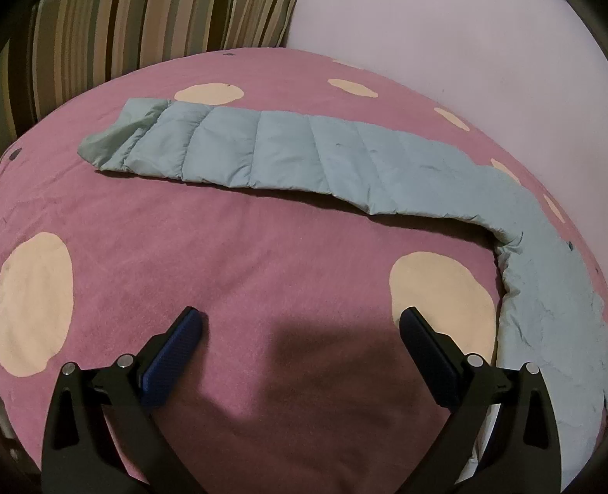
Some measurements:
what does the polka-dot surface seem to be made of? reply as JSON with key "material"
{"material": "fabric"}
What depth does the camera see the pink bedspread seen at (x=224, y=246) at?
12.6 centimeters
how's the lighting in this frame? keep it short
dim and uneven, soft shadows in the foreground
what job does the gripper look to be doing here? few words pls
probably handling or folding a garment
